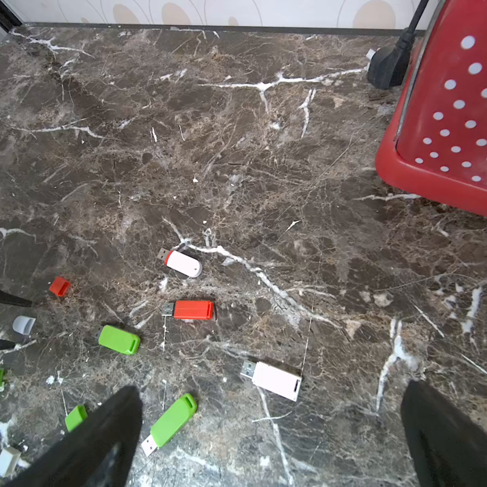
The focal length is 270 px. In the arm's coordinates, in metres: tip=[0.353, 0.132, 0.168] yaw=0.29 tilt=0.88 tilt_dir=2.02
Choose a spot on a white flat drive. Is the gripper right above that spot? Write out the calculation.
White flat drive: pixel (276, 380)
Where the gripper would land: (309, 378)
Error right in the image ≈ -0.027 m
Error up in the image ≈ -0.001 m
Image right, in the arm's axes = (cos(yaw), sin(yaw)) = (cos(0.29), sin(0.29)) = (0.958, 0.286)
Image up, in the arm's axes = (-sin(yaw), cos(yaw)) = (-0.286, 0.958)
Move = error right × image right + error up × image up = -0.027 × (0.958, 0.286) + (-0.001) × (-0.286, 0.958) = (-0.026, -0.009) m
Target = tip + move = (0.353, 0.132) + (-0.026, -0.009) = (0.327, 0.123) m
Length of the move = √((-0.026)² + (-0.009)²) = 0.028 m
Lined up (within 0.02 m)? 0.028 ≥ 0.02, so no
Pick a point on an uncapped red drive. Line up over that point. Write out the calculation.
Uncapped red drive: pixel (192, 309)
Where the gripper would land: (309, 378)
Error right in the image ≈ -0.112 m
Error up in the image ≈ 0.057 m
Image right, in the arm's axes = (cos(yaw), sin(yaw)) = (cos(0.29), sin(0.29)) = (0.958, 0.286)
Image up, in the arm's axes = (-sin(yaw), cos(yaw)) = (-0.286, 0.958)
Move = error right × image right + error up × image up = -0.112 × (0.958, 0.286) + 0.057 × (-0.286, 0.958) = (-0.124, 0.023) m
Target = tip + move = (0.353, 0.132) + (-0.124, 0.023) = (0.229, 0.155) m
Length of the move = √((-0.124)² + 0.023²) = 0.126 m
Lined up before moving (within 0.02 m)? 0.126 ≥ 0.02, so no
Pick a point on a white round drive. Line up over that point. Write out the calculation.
White round drive: pixel (184, 262)
Where the gripper would land: (309, 378)
Error right in the image ≈ -0.127 m
Error up in the image ≈ 0.104 m
Image right, in the arm's axes = (cos(yaw), sin(yaw)) = (cos(0.29), sin(0.29)) = (0.958, 0.286)
Image up, in the arm's axes = (-sin(yaw), cos(yaw)) = (-0.286, 0.958)
Move = error right × image right + error up × image up = -0.127 × (0.958, 0.286) + 0.104 × (-0.286, 0.958) = (-0.151, 0.063) m
Target = tip + move = (0.353, 0.132) + (-0.151, 0.063) = (0.202, 0.195) m
Length of the move = √((-0.151)² + 0.063²) = 0.164 m
Lined up before moving (within 0.02 m)? 0.164 ≥ 0.02, so no
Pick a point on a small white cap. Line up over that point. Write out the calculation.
Small white cap: pixel (6, 461)
Where the gripper would land: (309, 378)
Error right in the image ≈ -0.292 m
Error up in the image ≈ -0.070 m
Image right, in the arm's axes = (cos(yaw), sin(yaw)) = (cos(0.29), sin(0.29)) = (0.958, 0.286)
Image up, in the arm's axes = (-sin(yaw), cos(yaw)) = (-0.286, 0.958)
Move = error right × image right + error up × image up = -0.292 × (0.958, 0.286) + (-0.070) × (-0.286, 0.958) = (-0.260, -0.151) m
Target = tip + move = (0.353, 0.132) + (-0.260, -0.151) = (0.093, -0.019) m
Length of the move = √((-0.260)² + (-0.151)²) = 0.301 m
Lined up before moving (within 0.02 m)? 0.301 ≥ 0.02, so no
